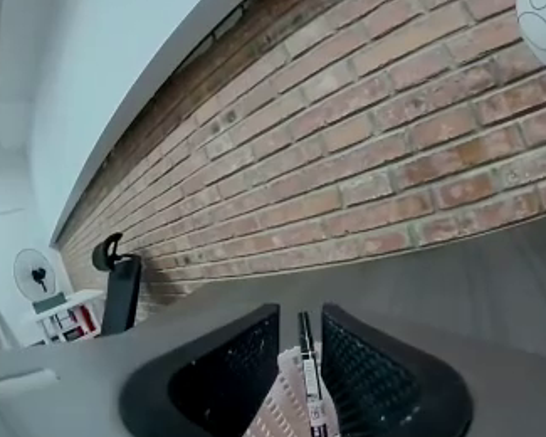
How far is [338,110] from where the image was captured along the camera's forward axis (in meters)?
0.473

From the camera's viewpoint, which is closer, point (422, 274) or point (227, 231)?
point (422, 274)

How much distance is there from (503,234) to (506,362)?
26.7 centimetres

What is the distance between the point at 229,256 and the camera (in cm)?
80.4

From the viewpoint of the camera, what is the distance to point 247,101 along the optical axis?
0.601 metres

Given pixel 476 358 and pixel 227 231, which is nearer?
pixel 476 358

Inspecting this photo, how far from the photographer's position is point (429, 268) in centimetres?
37.5

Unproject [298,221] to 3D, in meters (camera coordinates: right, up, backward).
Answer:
(0.060, -0.007, -0.611)

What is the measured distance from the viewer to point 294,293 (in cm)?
52.7

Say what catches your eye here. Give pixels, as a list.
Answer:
- marker [306,353]

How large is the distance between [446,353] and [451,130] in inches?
13.94

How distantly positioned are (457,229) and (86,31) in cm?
156.6

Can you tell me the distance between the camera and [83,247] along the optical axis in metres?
2.076

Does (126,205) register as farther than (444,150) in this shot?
Yes

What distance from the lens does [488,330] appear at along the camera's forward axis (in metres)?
0.206

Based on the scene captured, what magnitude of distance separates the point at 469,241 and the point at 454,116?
22.4cm

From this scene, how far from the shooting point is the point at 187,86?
71.9 centimetres

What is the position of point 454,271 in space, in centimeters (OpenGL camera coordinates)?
(27.1, -8.7, -32.8)
